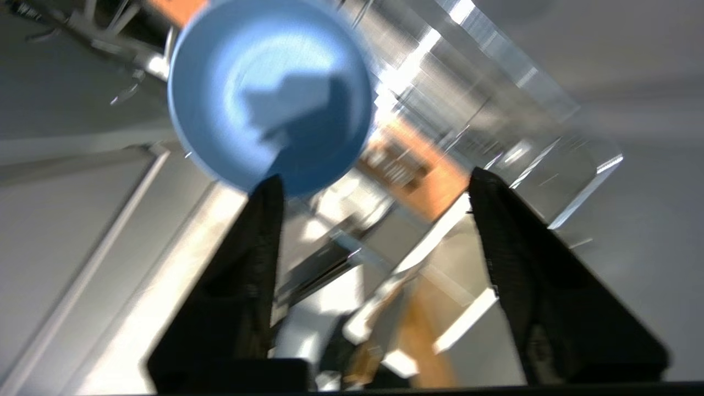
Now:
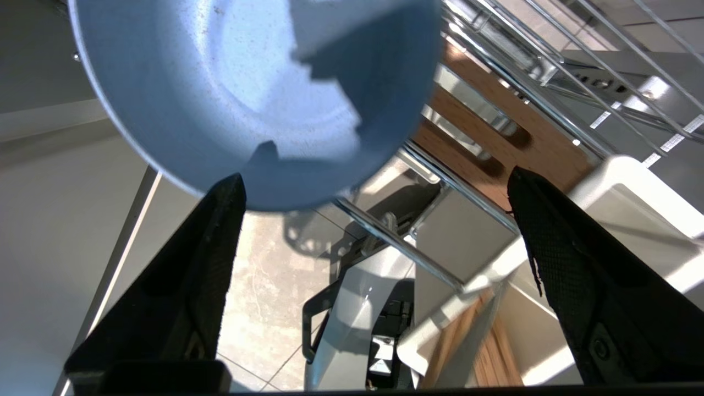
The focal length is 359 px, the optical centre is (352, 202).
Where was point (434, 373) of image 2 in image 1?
[377, 333]
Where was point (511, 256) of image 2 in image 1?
[425, 245]
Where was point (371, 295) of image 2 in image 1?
[316, 329]
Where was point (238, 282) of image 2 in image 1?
hidden
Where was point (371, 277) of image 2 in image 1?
[316, 311]
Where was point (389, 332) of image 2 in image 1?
[332, 367]
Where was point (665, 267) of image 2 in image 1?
hidden
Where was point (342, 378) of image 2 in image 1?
out of view
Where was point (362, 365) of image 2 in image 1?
out of view
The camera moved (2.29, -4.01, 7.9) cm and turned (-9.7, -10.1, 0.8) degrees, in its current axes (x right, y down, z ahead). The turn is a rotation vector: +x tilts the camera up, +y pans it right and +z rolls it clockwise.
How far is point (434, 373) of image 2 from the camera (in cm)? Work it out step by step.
Match in image 1: (377, 333)
Lens distortion: small
With the camera's turn undone = (377, 333) rotated by (9.7, 10.1, -0.8) degrees = (441, 269)
Shift in y = 269 − 373 = -104 px
Pixels from centre = 269 − 202 = 67 px
Depth = (focal length × move down − pixels from centre × move ahead) ÷ shift = (359 × (-4.01) − 67 × 7.9) ÷ (-104) = (-1439.59 − 529.3) ÷ (-104) = -1968.89 ÷ (-104) = 18.9 cm
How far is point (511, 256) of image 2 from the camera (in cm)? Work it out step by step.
Match in image 1: (425, 245)
Lens distortion: small
With the camera's turn undone = (425, 245) rotated by (9.7, 10.1, -0.8) degrees = (494, 183)
Shift in y = 183 − 256 = -73 px
Pixels from centre = 183 − 202 = -19 px
Depth = (focal length × move down − pixels from centre × move ahead) ÷ shift = (359 × (-4.01) − (-19) × 7.9) ÷ (-73) = (-1439.59 − (-150.1)) ÷ (-73) = -1289.49 ÷ (-73) = 17.7 cm
